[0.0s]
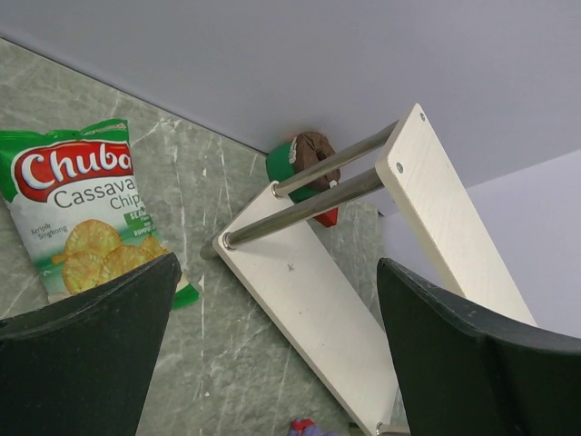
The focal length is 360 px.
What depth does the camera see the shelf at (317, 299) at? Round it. 26 inches
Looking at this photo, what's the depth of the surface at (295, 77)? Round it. 22 inches
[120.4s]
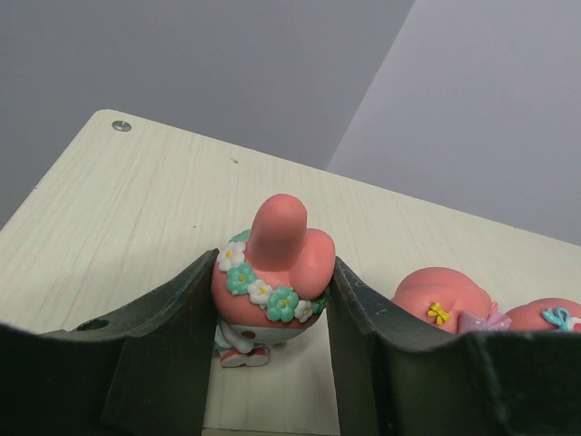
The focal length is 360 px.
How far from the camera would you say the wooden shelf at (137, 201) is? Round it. 8 inches
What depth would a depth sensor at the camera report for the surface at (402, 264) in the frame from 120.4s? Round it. 9 inches
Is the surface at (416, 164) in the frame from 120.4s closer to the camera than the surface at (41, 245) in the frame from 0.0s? no
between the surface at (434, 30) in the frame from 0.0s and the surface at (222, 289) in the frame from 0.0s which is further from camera the surface at (222, 289) in the frame from 0.0s
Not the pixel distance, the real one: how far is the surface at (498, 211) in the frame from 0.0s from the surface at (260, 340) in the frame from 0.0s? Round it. 26 inches
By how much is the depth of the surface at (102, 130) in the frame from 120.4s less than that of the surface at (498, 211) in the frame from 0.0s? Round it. 26 inches
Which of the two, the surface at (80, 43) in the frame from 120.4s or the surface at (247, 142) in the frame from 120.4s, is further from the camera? the surface at (247, 142) in the frame from 120.4s
